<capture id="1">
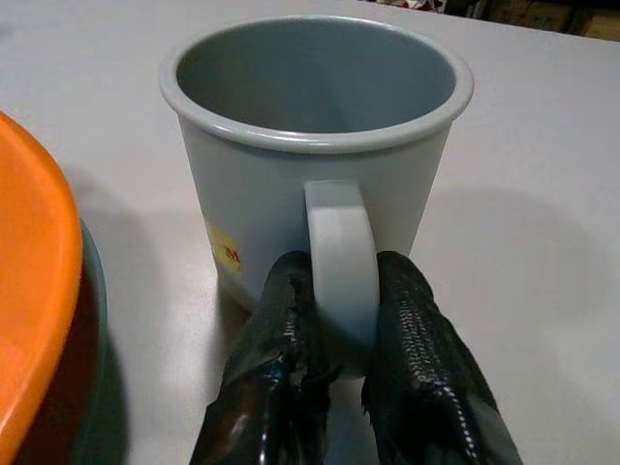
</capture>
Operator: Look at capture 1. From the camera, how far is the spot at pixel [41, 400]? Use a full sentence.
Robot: Looking through the camera, the spot at pixel [41, 400] is about 7.2 cm away.
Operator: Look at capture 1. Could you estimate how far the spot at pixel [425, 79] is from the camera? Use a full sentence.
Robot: The distance from the camera to the spot at pixel [425, 79] is 11.9 cm.
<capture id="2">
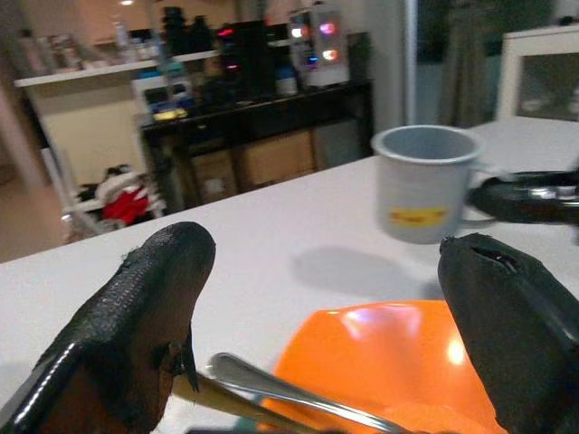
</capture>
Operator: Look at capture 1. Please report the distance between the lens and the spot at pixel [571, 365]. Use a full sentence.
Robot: The spot at pixel [571, 365] is at a depth of 13.5 cm.
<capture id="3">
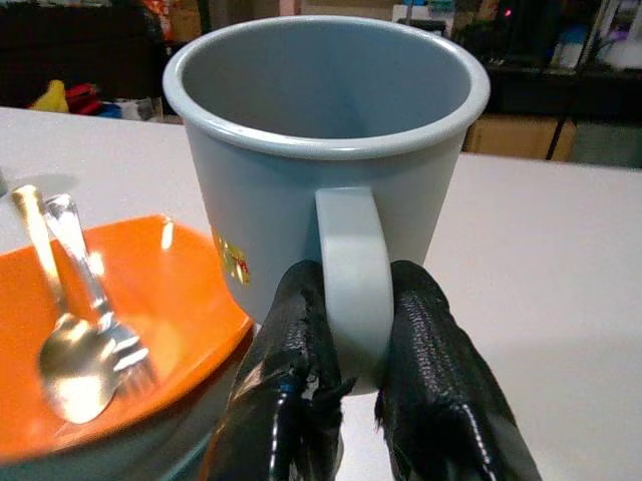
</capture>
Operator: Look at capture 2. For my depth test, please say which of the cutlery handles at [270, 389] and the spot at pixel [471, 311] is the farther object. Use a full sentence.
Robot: Of the cutlery handles at [270, 389] and the spot at pixel [471, 311], the one sitting further away is the cutlery handles at [270, 389].
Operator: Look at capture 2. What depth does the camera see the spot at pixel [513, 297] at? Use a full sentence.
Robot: Relative to the camera, the spot at pixel [513, 297] sits at a depth of 7.0 cm.
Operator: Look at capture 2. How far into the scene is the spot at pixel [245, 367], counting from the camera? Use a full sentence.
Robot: Measured from the camera, the spot at pixel [245, 367] is 20.0 cm away.
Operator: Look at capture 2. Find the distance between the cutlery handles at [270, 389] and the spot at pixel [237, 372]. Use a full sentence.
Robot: The straight-line distance between the cutlery handles at [270, 389] and the spot at pixel [237, 372] is 2.0 cm.
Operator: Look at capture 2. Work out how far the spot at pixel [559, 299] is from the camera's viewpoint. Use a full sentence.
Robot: The camera sees the spot at pixel [559, 299] at a depth of 6.6 cm.
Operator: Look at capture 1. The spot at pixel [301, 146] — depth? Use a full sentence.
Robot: The range from the camera to the spot at pixel [301, 146] is 7.7 cm.
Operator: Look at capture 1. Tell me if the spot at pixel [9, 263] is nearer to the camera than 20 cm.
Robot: yes
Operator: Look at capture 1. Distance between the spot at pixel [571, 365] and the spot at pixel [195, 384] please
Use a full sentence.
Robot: The Euclidean distance from the spot at pixel [571, 365] to the spot at pixel [195, 384] measures 12.7 cm.
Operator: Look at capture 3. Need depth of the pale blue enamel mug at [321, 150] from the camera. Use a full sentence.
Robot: The estimated depth of the pale blue enamel mug at [321, 150] from the camera is 8.1 cm.
